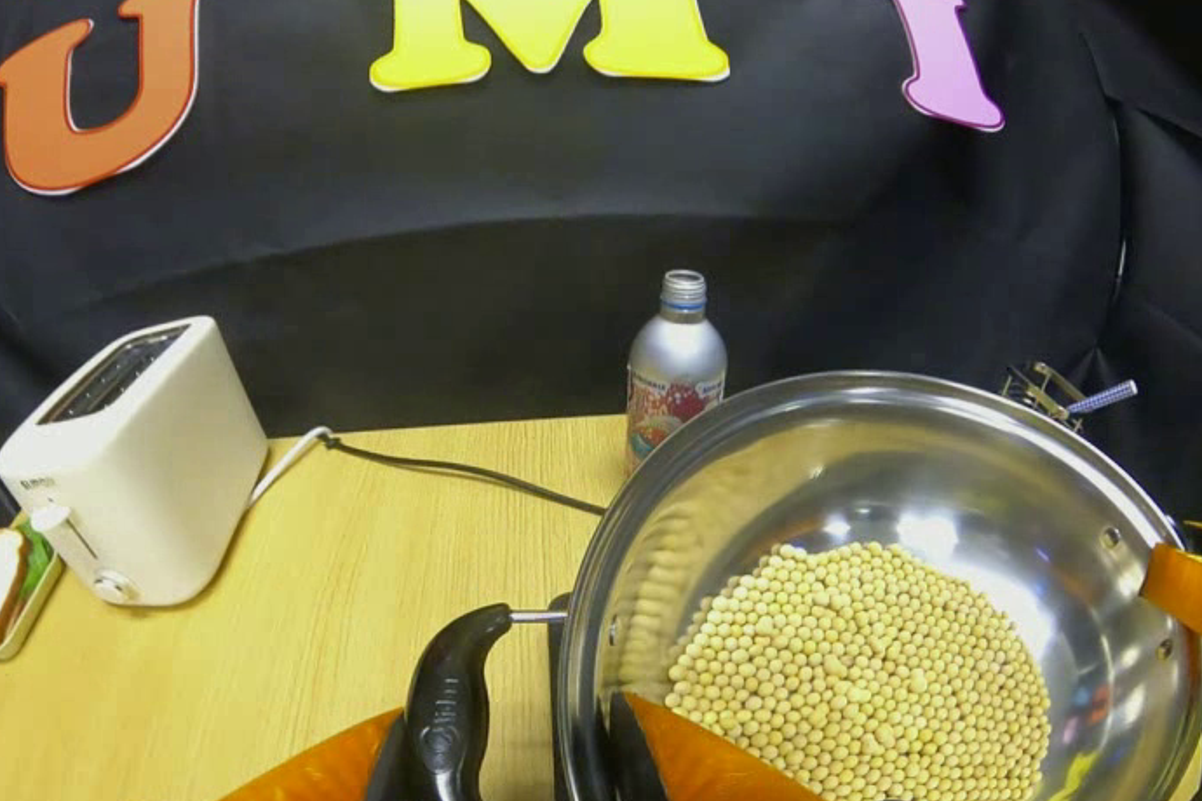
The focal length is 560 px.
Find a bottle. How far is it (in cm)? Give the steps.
Location: (676, 363)
Edge pixels: (627, 366), (725, 371)
Span in the image = sqrt((725 - 627)^2 + (371 - 366)^2) = 98 px
Physical span: about 5.8 cm
Depth = focal length * physical span / span in the image = 560 * 5.8 / 98 = 33.1 cm
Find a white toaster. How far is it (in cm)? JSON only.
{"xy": [143, 457], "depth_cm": 29.0}
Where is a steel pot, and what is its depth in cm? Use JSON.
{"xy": [918, 472], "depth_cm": 20.9}
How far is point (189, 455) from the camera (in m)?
0.342
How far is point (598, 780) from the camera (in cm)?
11.3
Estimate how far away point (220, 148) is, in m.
0.388
